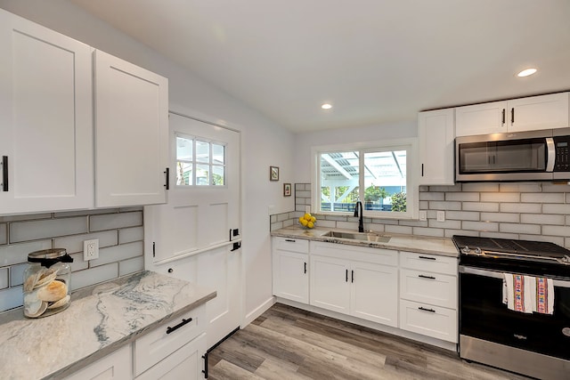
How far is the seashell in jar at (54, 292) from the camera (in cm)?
106.5
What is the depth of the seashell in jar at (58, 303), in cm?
109.5
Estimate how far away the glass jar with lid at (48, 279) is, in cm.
107.0
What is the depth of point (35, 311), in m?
1.04
